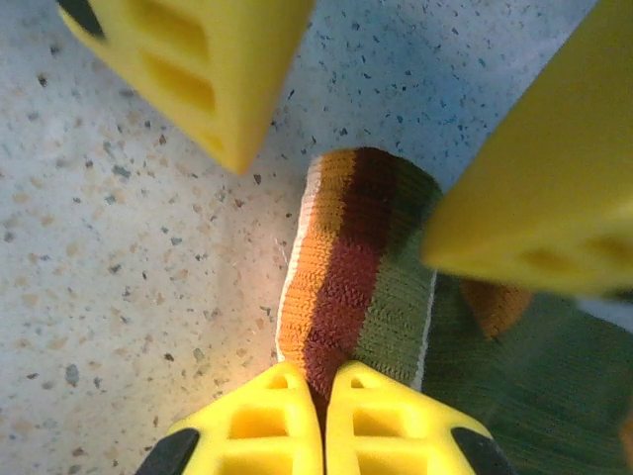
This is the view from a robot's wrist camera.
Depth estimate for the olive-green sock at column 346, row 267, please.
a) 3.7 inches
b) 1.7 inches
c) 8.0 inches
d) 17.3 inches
a) 3.7 inches
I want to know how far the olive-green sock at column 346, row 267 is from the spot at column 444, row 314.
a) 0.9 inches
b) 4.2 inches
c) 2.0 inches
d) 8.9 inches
c) 2.0 inches
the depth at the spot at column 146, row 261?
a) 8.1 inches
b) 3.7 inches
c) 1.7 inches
b) 3.7 inches
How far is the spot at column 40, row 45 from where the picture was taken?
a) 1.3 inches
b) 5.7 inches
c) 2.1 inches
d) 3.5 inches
d) 3.5 inches
